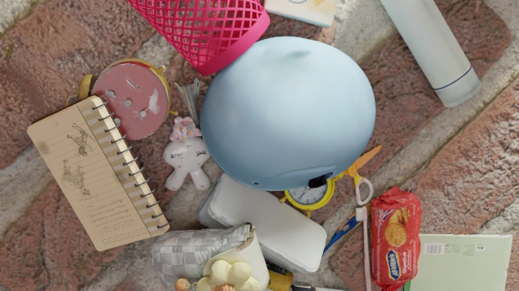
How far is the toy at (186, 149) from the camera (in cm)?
109.4
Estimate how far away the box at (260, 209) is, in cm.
115.1
